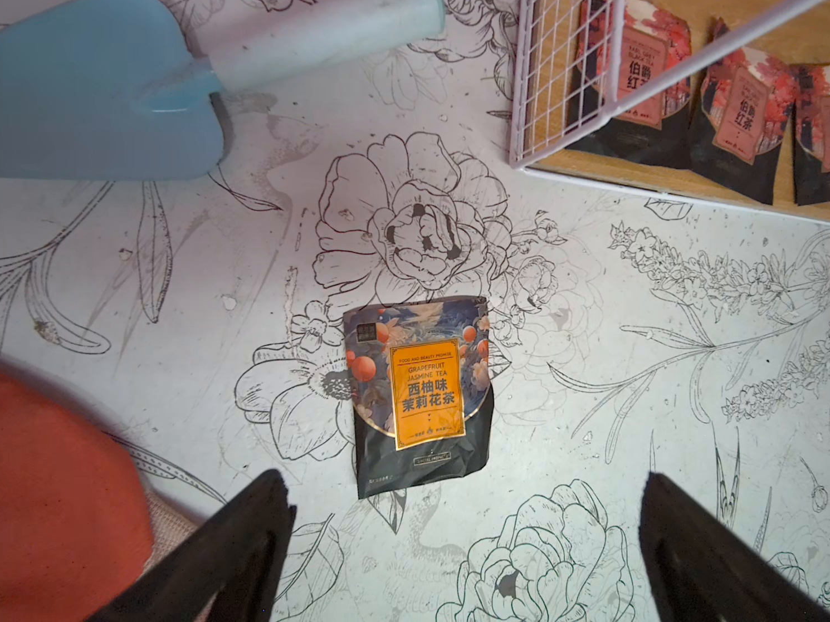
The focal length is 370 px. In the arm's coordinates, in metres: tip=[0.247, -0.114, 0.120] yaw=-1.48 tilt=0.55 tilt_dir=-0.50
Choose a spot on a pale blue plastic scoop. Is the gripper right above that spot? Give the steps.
Pale blue plastic scoop: pixel (82, 87)
Where the gripper would land: (403, 384)
Gap right in the image ≈ -0.127 m
Gap up in the image ≈ 0.124 m
Image right, in the arm's axes = (cos(yaw), sin(yaw)) = (cos(-1.48), sin(-1.48)) = (0.091, -0.996)
Image up, in the arm's axes = (-sin(yaw), cos(yaw)) = (0.996, 0.091)
Move = gap right × image right + gap up × image up = -0.127 × (0.091, -0.996) + 0.124 × (0.996, 0.091) = (0.112, 0.138) m
Goal = tip + move = (0.247, -0.114) + (0.112, 0.138) = (0.359, 0.024) m
Length of the move = √(0.112² + 0.138²) = 0.178 m
Lined up (within 0.02 m)? 0.178 ≥ 0.02, so no
